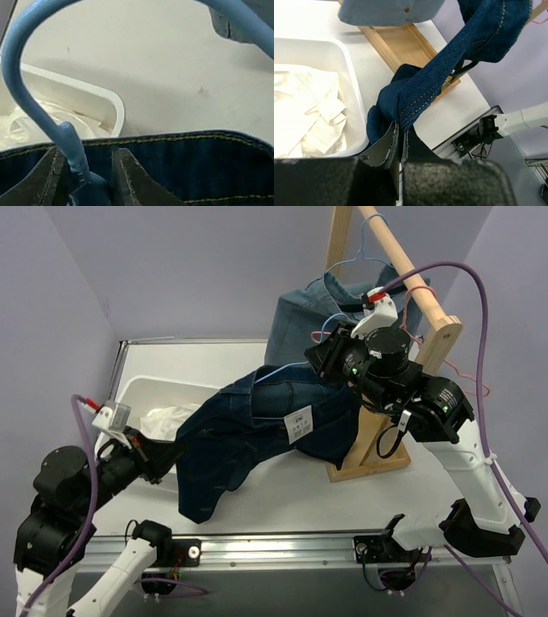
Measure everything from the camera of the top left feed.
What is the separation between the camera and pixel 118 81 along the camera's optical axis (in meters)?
0.732

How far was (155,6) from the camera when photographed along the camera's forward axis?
2.507ft

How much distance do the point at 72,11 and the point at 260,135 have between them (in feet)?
1.522

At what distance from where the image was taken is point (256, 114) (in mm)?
612

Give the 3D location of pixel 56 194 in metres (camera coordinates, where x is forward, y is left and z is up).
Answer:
(0.104, 0.021, -0.024)

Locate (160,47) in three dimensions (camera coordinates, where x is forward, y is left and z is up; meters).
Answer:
(0.726, -0.040, 0.098)

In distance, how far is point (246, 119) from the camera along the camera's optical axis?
0.615 m

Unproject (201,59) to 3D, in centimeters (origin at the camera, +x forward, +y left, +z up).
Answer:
(68.2, -10.5, 7.1)

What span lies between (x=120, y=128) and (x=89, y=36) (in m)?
0.356

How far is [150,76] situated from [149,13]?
0.130 meters

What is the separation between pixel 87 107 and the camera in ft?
1.929

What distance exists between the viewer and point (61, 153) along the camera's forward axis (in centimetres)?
13.5

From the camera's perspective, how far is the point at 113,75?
29.20 inches

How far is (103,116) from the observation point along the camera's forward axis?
583mm

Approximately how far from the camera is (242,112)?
24.48 inches
